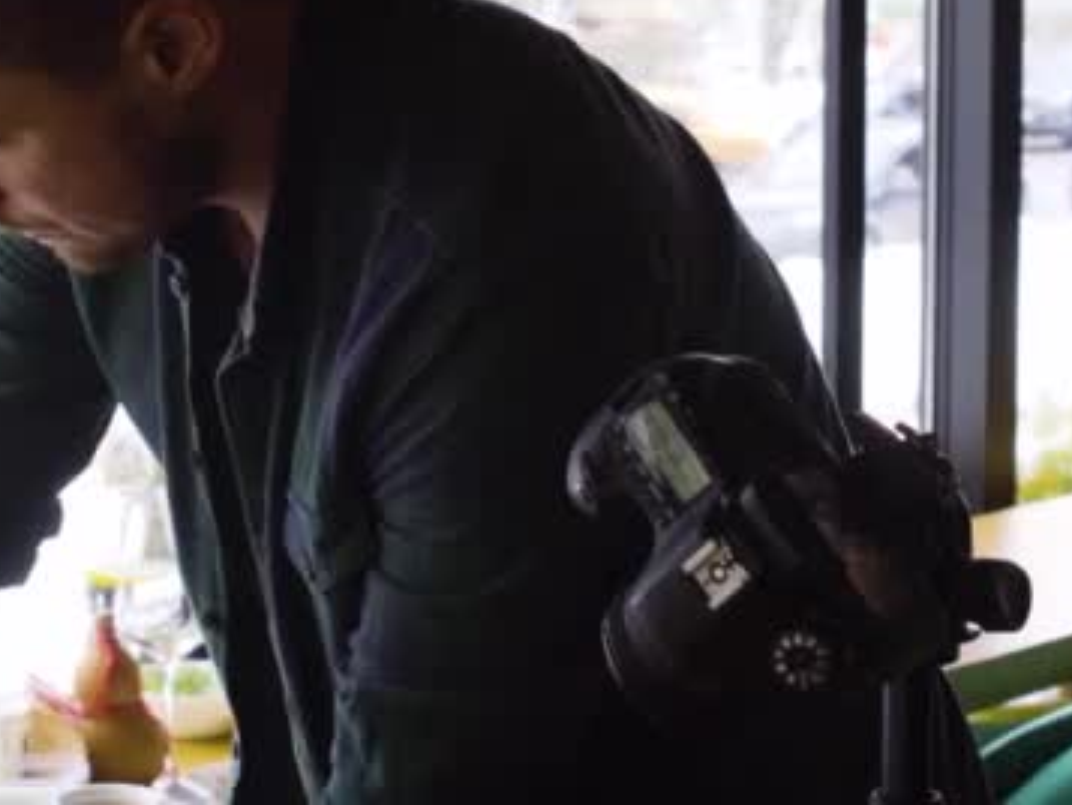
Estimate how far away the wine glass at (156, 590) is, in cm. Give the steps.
Endpoints: (119, 491), (172, 695)
Real span ≈ 21.5 cm
Span in pixels = √((172 − 119)² + (695 − 491)²) = 211 px
Focal length ≈ 2360 px
Distance from the camera = focal length × real span / span in pixels = 2360 × 21.5 / 211 = 240.5 cm
